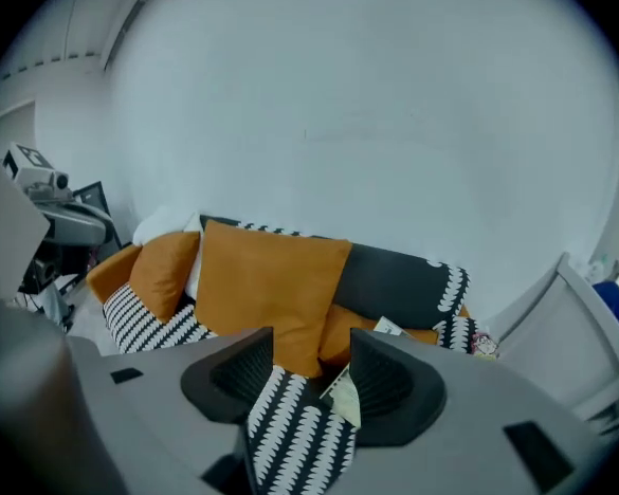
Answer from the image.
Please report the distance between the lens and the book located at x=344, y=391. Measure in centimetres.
Close to 29.0 centimetres.
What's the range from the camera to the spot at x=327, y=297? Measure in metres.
Somewhere near 0.383 metres.
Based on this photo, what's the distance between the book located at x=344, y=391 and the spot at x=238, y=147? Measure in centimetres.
roughly 77.0 centimetres
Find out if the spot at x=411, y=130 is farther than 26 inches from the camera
no
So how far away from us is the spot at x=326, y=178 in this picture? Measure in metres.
Depth: 0.426 metres.
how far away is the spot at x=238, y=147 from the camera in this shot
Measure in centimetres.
It's about 47.0 centimetres away.
